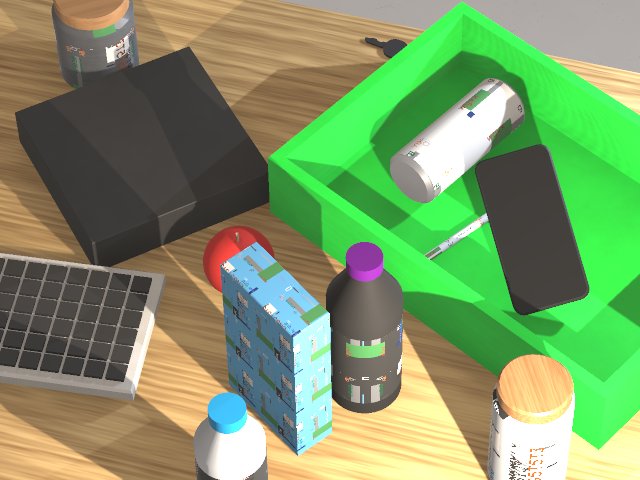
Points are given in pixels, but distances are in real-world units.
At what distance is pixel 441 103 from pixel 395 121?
0.160 ft

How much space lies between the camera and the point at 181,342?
202.1 centimetres

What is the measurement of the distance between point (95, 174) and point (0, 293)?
0.461 ft

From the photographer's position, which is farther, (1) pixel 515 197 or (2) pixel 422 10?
(2) pixel 422 10

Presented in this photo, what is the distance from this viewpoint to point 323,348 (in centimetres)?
185.8

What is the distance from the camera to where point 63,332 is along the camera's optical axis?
2.009 m

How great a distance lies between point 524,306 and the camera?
2.024 metres

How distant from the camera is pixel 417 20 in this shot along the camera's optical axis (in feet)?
11.297

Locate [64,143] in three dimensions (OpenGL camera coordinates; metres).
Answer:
(-0.231, 0.087, -2.110)

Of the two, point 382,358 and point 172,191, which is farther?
point 172,191

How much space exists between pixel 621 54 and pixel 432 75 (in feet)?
4.144

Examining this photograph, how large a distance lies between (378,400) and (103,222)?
29.7cm

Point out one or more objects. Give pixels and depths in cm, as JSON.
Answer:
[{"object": "jar", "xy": [531, 420], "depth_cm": 182.1}, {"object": "bottle", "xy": [230, 442], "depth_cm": 180.9}]

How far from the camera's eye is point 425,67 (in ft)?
7.093

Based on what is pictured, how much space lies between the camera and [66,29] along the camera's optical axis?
214.2 centimetres

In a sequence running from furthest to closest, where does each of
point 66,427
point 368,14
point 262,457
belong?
point 368,14 > point 66,427 > point 262,457

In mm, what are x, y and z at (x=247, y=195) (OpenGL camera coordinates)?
(-65, 40, -2094)

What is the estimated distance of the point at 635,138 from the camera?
208.4 centimetres
